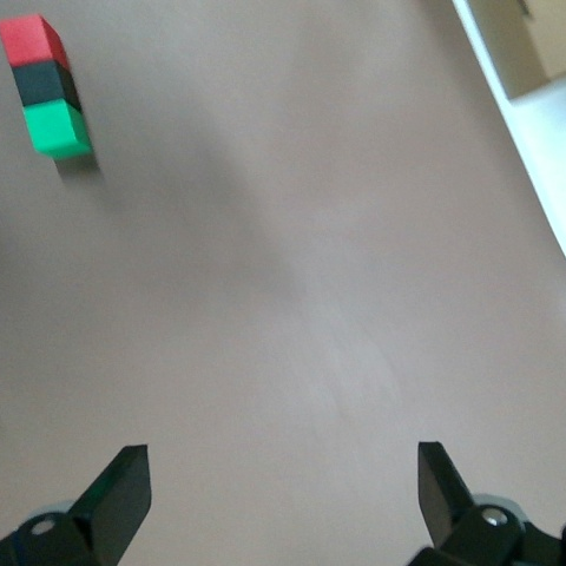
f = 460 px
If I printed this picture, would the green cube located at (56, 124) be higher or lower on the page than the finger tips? The green cube located at (56, 124) is higher in the picture.
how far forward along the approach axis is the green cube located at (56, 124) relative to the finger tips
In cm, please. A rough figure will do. Measured along the approach axis, the fingertips are short of the green cube located at (56, 124) by 23 cm.
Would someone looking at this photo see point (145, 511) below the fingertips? Yes.
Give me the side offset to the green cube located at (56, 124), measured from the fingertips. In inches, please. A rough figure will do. Relative to the jaws, the side-to-side position of the green cube located at (56, 124) is 8 in left.
